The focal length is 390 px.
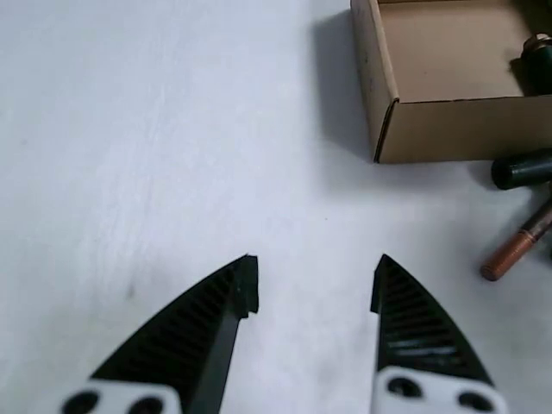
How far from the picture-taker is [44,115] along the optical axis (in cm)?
26.2

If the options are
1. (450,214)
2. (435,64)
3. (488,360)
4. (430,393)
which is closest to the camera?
(430,393)

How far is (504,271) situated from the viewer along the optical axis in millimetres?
185

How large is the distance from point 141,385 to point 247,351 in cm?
10.8

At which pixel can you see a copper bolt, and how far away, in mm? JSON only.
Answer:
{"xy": [517, 250], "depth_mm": 188}

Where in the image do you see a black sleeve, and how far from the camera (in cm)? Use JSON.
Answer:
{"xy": [523, 170], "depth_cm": 20.3}

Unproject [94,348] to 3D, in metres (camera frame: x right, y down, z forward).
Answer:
(-0.085, 0.066, 0.182)

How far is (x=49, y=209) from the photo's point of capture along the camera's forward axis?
0.733ft

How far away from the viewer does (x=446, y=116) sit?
0.624 feet

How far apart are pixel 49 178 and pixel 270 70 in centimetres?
15.8

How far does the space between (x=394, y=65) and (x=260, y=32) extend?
0.337 feet

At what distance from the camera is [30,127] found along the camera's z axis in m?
0.257

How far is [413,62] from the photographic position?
26.5cm

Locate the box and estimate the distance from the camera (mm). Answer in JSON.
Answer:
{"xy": [430, 129], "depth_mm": 199}

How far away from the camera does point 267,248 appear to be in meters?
0.204

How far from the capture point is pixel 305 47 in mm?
283

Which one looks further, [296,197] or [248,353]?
[296,197]

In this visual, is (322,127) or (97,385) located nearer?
(97,385)

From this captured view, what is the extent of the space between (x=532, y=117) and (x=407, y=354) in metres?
0.163

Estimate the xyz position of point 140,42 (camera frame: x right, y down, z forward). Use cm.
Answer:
(-10.3, -12.4, 29.6)
